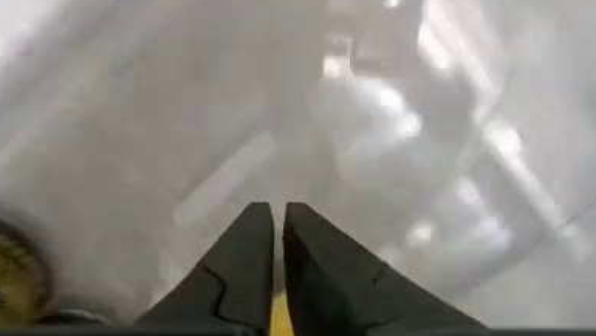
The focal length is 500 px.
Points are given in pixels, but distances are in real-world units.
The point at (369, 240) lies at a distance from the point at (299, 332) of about 4.3 inches.
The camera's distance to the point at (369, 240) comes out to 7.7 inches.
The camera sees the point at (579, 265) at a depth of 8.4 inches.
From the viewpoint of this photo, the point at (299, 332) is 3.5 inches away.
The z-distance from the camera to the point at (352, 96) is 6.6 inches.
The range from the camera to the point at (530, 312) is 8.7 inches.
